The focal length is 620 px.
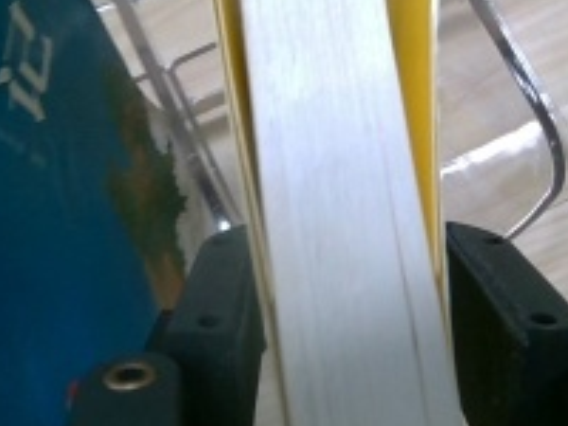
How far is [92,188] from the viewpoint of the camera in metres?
0.180

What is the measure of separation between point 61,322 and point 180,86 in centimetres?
17.9

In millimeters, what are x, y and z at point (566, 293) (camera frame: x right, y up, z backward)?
(132, -38, -285)

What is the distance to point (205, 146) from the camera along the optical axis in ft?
0.967

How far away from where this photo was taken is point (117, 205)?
0.656 ft

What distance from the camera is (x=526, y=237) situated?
0.948ft

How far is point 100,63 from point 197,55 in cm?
11.1

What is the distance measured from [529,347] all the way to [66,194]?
126 mm

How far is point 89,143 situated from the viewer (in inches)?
7.27

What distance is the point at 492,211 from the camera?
0.954 ft

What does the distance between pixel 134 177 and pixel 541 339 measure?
0.177m

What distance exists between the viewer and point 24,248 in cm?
13.4

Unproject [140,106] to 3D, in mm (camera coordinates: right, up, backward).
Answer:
(-56, 42, -244)

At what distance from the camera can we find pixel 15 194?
134mm

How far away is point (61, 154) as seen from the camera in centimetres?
16.3

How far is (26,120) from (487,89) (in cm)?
22.8

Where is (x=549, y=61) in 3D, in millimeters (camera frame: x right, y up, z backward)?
(132, 76, -307)
